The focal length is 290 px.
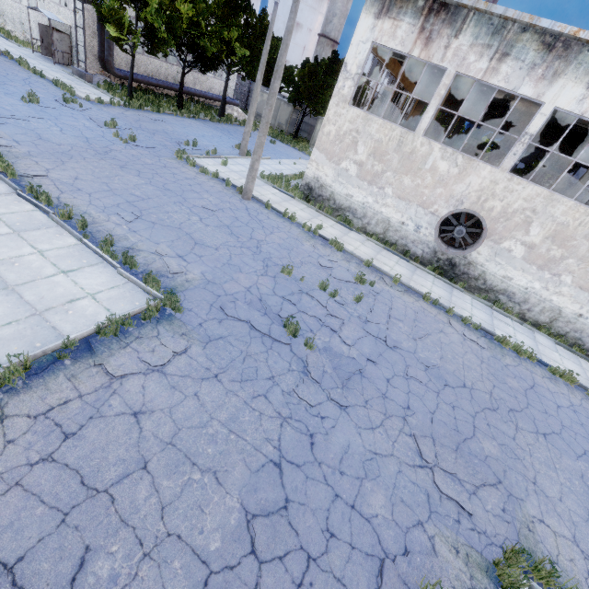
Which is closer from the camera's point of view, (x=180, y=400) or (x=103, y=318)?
(x=180, y=400)

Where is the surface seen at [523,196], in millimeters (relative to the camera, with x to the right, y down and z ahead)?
(10089, -4324, 12992)

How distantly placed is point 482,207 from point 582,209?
3.53 m

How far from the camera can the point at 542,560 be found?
17.0 ft

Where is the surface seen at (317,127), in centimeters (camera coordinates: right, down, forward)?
(277, -1969, 3472)

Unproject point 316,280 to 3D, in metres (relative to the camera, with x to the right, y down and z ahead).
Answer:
(0.79, -0.52, 10.77)

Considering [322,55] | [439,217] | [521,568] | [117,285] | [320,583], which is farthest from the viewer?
[322,55]

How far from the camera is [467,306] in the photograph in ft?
44.9

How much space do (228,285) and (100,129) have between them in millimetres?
13883

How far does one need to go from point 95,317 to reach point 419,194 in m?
14.8

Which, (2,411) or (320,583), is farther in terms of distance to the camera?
(2,411)

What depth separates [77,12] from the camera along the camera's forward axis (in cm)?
2291

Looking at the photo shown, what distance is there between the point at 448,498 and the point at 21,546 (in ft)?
22.2

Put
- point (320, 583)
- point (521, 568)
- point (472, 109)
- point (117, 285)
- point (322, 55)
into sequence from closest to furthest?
point (320, 583), point (521, 568), point (117, 285), point (472, 109), point (322, 55)

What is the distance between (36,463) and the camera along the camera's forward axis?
4113 millimetres

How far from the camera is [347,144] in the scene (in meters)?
15.8

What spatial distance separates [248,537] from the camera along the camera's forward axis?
4.27m

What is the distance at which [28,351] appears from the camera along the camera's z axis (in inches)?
190

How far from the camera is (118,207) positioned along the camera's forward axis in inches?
400

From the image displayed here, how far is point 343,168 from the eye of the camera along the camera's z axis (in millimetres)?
16297

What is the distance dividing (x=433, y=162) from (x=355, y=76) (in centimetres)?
568

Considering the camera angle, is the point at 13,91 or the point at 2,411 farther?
the point at 13,91

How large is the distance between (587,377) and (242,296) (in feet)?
47.3
